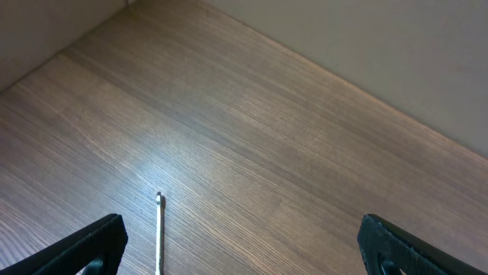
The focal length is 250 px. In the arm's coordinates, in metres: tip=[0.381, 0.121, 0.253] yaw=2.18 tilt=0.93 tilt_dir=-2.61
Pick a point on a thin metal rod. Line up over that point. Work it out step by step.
Thin metal rod: pixel (160, 198)
Spot straight below the gripper: (222, 253)
Error right in the picture ≈ -0.091 m
Error up in the picture ≈ 0.069 m
Picture right, in the arm's axes = (cos(yaw), sin(yaw)) = (cos(2.18), sin(2.18)) = (-0.572, 0.820)
Picture up, in the arm's axes = (-sin(yaw), cos(yaw)) = (-0.820, -0.572)
Move = error right × picture right + error up × picture up = -0.091 × (-0.572, 0.820) + 0.069 × (-0.820, -0.572) = (-0.005, -0.114) m
New position = tip + move = (0.381, 0.121) + (-0.005, -0.114) = (0.376, 0.007) m
Distance to move = √((-0.005)² + (-0.114)²) = 0.114 m
Already lined up (within 0.02 m)? 0.114 ≥ 0.02, so no
